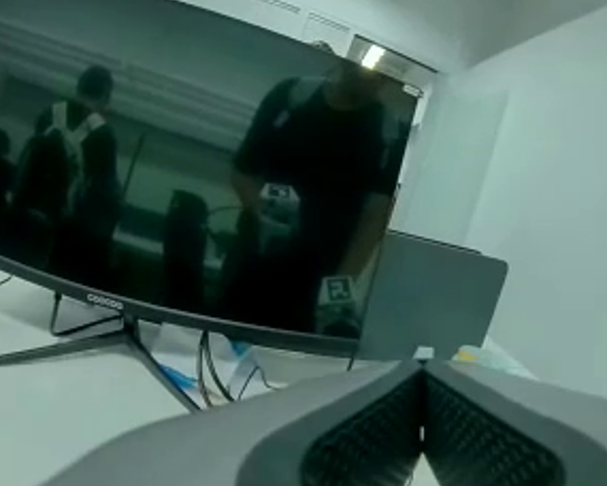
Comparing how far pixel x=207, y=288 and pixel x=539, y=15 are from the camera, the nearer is pixel x=207, y=288.
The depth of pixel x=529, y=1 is 1.9 m.
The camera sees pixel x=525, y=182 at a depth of 1.5 m.
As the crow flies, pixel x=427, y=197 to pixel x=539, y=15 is 1.9 m.
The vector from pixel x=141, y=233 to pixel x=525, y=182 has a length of 1.9 m.
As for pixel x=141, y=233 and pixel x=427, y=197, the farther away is pixel x=427, y=197.
